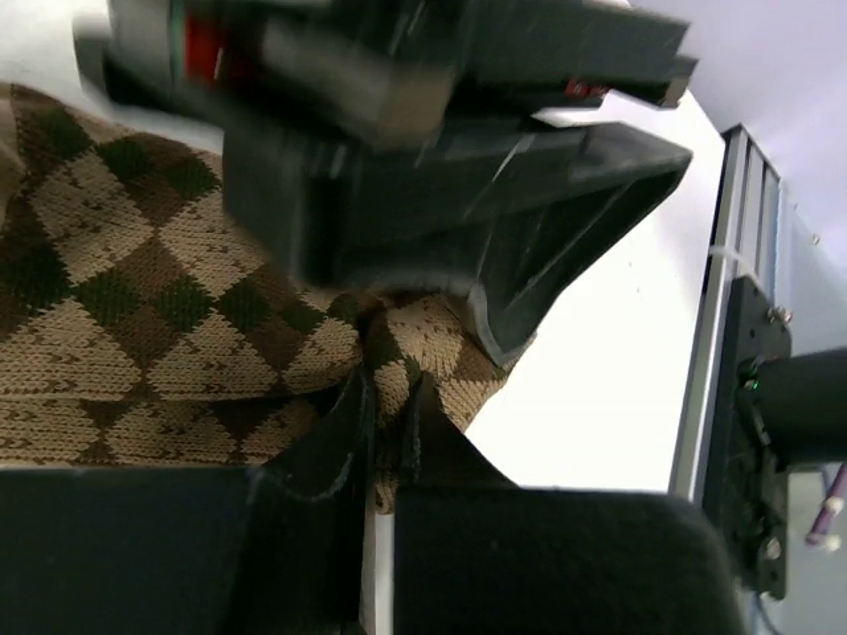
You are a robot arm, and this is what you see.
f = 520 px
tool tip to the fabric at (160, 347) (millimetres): 63
